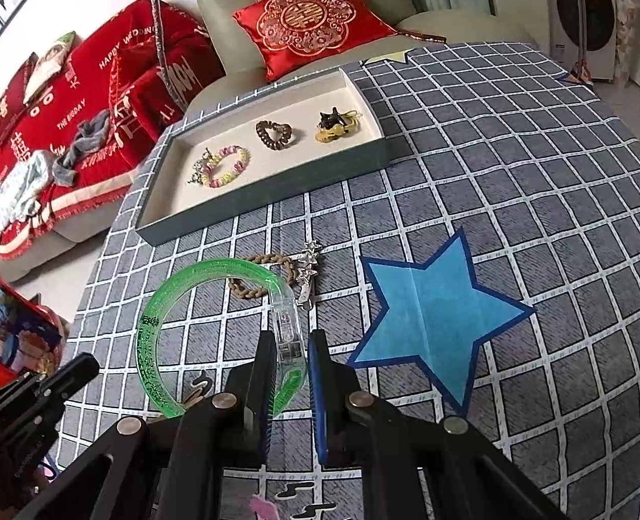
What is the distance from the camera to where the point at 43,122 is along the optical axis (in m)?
1.217

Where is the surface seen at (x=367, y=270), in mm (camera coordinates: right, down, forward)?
(36, 8, 238)

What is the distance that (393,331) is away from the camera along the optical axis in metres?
0.205

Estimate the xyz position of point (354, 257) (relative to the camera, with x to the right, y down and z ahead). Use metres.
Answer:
(0.027, -0.002, 0.248)

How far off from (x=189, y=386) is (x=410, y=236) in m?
0.217

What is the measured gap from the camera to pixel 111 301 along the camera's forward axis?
0.319m

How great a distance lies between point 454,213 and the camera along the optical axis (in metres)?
0.241

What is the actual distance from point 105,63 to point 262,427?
1829mm

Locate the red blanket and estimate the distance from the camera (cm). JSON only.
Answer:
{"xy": [94, 84], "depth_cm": 115.2}

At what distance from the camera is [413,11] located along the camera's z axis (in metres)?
0.861

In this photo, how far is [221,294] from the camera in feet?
0.880

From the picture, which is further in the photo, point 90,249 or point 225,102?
point 90,249

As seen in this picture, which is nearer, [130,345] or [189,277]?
[189,277]

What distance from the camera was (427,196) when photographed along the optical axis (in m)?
0.259

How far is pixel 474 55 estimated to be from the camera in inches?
15.04

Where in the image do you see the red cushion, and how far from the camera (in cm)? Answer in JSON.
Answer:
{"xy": [312, 20], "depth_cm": 73.7}

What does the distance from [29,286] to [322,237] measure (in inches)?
102.91

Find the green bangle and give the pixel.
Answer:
(152, 335)

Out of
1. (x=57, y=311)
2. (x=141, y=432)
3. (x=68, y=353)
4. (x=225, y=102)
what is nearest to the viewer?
(x=141, y=432)

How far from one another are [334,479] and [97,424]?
24.8 cm
